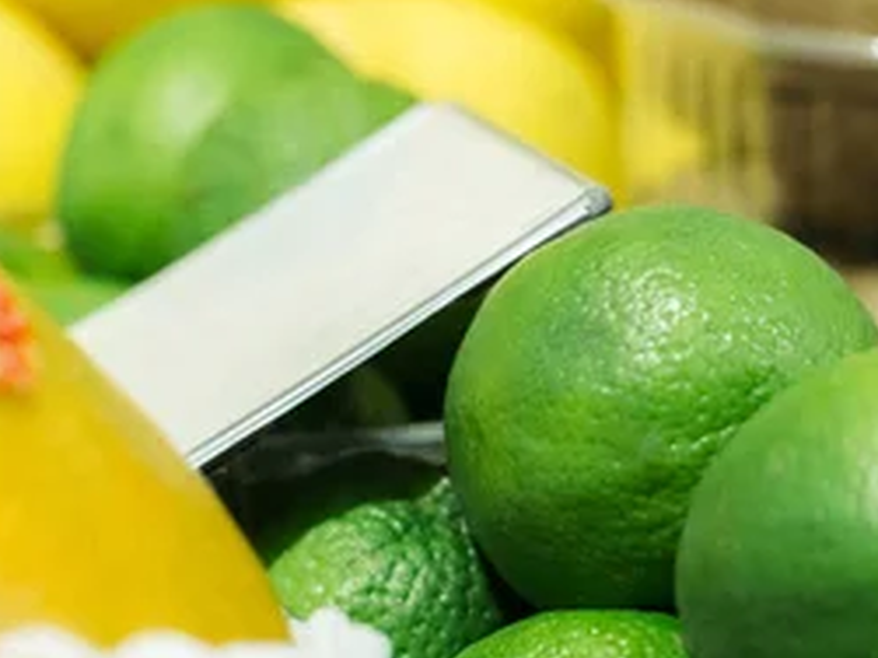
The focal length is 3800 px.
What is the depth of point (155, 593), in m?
0.394
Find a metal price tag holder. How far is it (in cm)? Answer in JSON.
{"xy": [334, 274], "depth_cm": 49.8}
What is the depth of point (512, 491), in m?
0.453
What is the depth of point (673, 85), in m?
0.718
